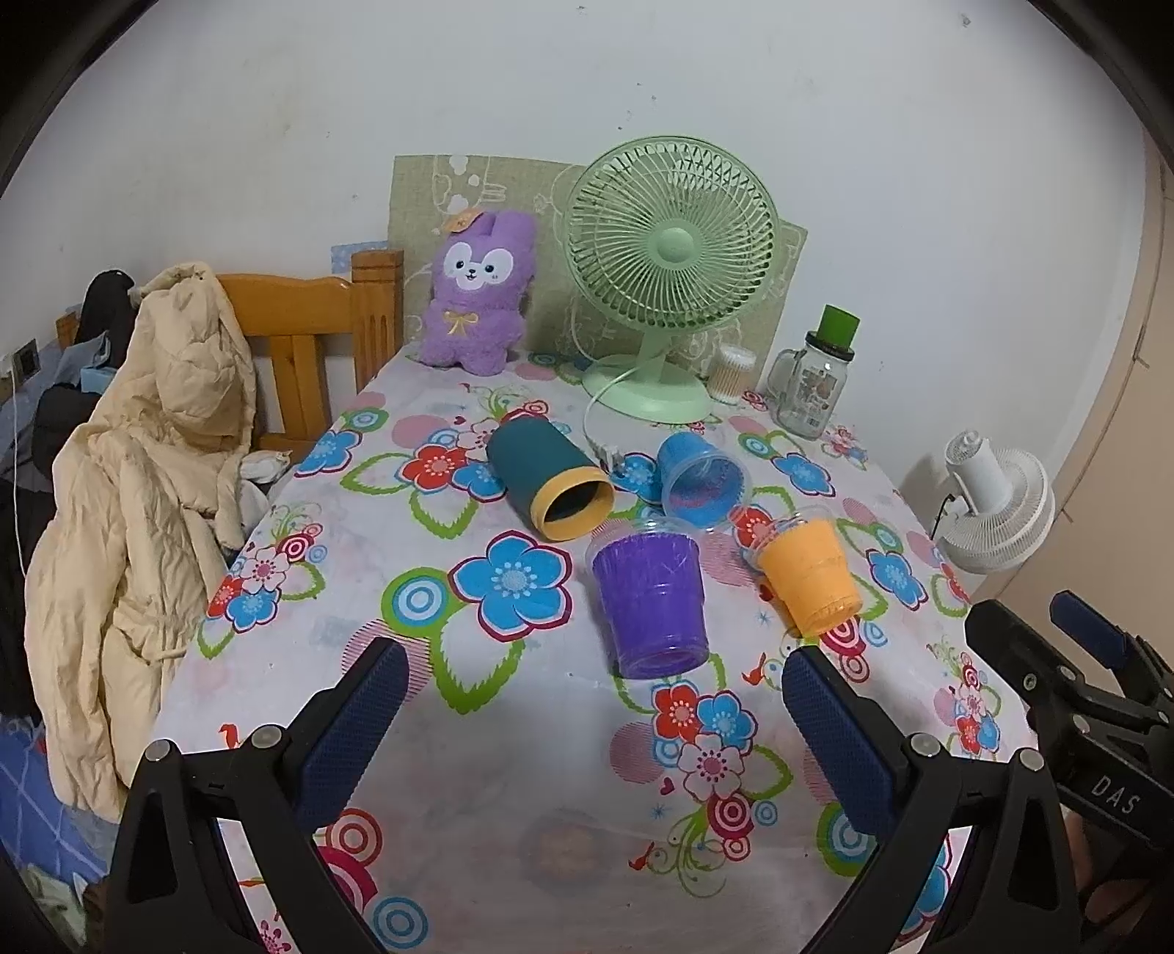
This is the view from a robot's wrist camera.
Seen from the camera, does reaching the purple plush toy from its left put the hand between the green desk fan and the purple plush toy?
no

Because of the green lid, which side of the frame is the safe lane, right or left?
left

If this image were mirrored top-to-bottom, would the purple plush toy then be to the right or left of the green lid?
left

